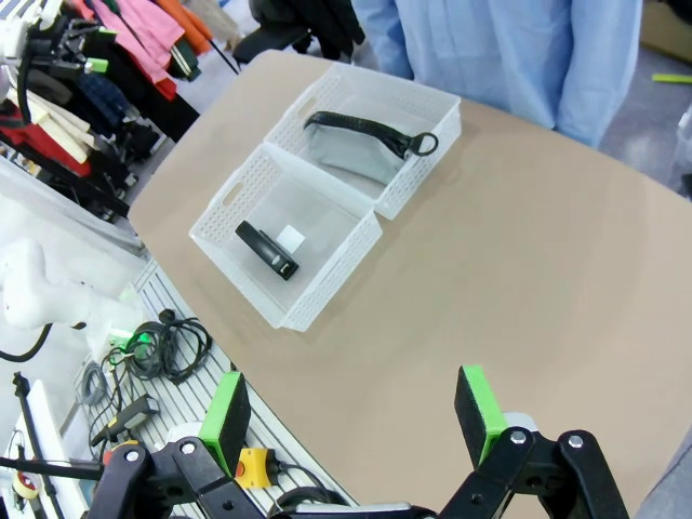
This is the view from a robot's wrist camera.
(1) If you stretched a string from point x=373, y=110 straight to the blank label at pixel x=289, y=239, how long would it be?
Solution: Around 29 centimetres
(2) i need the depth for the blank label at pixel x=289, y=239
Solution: Around 66 centimetres
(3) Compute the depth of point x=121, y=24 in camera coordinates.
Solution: Around 133 centimetres
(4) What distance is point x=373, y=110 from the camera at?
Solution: Around 69 centimetres
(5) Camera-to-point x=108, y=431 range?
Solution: Around 79 centimetres
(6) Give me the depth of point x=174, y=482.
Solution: Around 9 centimetres
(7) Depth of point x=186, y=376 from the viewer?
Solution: Around 81 centimetres
